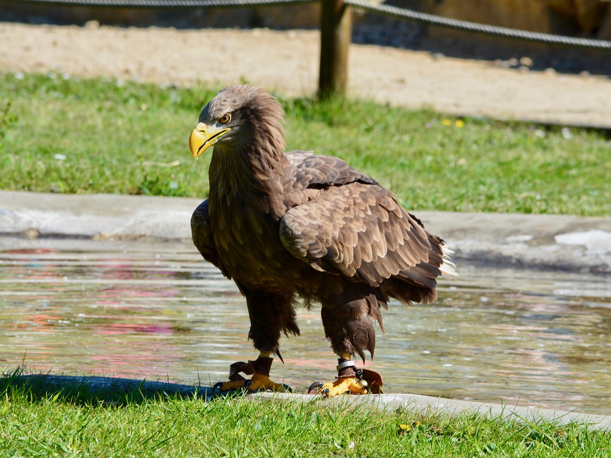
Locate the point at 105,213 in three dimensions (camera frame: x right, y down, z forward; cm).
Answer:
(-139, -10, 1305)

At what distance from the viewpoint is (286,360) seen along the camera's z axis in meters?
8.97

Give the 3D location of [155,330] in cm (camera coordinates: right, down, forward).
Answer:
(-75, 51, 936)

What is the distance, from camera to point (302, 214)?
23.2 feet

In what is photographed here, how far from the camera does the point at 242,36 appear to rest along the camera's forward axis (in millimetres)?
34530

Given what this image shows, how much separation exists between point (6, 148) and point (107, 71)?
435 inches

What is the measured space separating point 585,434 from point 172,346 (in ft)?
10.0

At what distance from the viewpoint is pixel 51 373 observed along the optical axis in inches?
288

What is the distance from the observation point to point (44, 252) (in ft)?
40.5

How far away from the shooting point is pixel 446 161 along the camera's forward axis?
17.7 meters

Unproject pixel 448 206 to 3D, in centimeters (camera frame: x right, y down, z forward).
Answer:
(109, -17, 1429)

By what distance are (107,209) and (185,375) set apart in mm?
5253

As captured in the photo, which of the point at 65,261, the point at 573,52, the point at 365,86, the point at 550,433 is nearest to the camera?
the point at 550,433

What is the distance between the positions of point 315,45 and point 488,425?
2714cm

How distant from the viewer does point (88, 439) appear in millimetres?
5886

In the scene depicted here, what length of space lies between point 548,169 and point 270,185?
34.3ft

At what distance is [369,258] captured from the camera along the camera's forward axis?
7.57 meters

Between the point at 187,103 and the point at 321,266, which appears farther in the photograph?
the point at 187,103

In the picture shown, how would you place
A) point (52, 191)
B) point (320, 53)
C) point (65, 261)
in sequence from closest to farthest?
point (65, 261) → point (52, 191) → point (320, 53)

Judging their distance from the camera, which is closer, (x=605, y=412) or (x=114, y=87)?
(x=605, y=412)

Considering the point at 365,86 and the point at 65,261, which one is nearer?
the point at 65,261

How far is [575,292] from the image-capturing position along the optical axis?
37.5 ft

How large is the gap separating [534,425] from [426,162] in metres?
11.2
